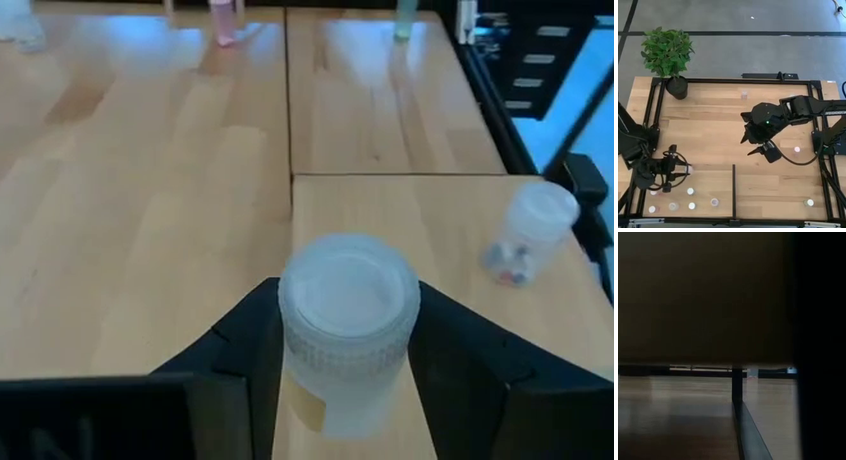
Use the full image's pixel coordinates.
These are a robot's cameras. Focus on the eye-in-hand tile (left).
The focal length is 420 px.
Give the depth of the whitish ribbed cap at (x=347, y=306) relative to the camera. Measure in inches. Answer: Roughly 3.6 in from the viewpoint.
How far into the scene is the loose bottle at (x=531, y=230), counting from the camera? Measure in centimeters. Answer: 22.4 cm, roughly.
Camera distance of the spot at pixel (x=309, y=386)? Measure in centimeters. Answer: It's 10.2 cm away.
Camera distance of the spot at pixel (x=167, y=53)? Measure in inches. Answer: Depth: 21.1 in.
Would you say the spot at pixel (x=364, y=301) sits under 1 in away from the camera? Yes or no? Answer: no
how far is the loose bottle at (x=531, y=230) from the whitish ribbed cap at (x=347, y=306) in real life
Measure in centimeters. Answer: Close to 17.6 cm.
